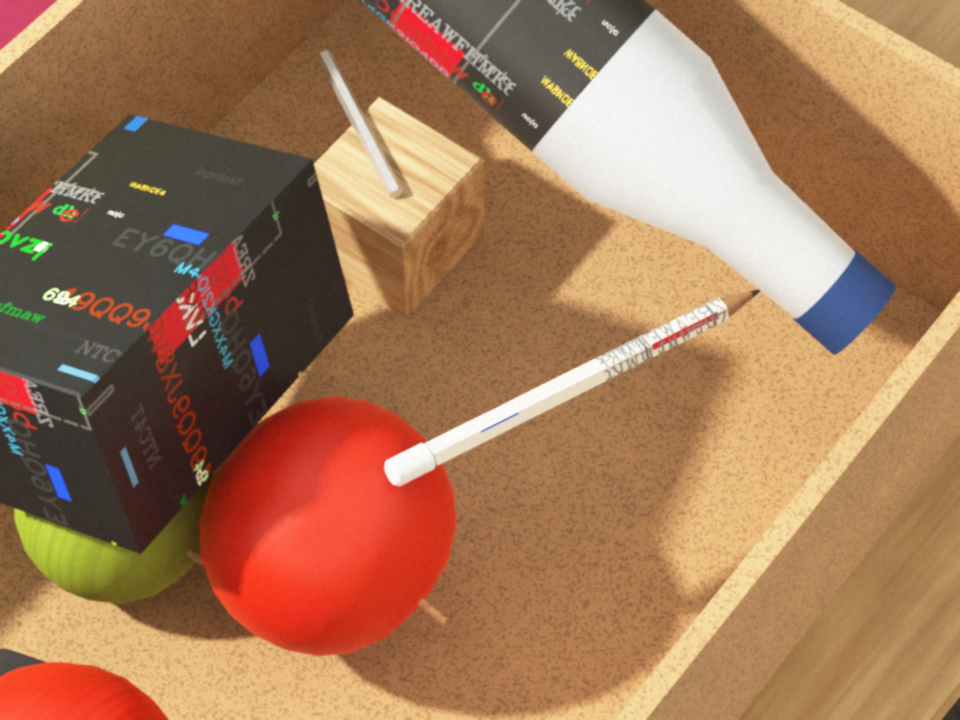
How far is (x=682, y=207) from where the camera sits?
2.378 feet

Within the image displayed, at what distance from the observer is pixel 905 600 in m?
0.777

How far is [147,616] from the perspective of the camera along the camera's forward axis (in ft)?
2.528

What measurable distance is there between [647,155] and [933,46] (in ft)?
0.763

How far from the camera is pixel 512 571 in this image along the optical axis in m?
0.779

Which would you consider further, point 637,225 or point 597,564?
point 637,225

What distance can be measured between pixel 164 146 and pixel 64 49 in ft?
0.212

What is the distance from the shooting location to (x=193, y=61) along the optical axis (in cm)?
83.8

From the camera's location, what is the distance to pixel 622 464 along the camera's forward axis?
80.1cm

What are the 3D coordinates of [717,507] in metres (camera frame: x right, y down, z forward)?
(0.081, 0.051, 0.792)

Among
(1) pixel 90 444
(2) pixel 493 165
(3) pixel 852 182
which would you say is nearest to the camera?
(1) pixel 90 444

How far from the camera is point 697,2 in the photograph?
31.36 inches

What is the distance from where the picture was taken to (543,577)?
77.8 centimetres

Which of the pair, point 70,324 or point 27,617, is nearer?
point 70,324

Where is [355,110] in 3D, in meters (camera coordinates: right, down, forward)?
(-0.044, -0.088, 0.817)

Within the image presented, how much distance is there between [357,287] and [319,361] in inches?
1.34

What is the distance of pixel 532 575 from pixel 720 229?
0.137 meters
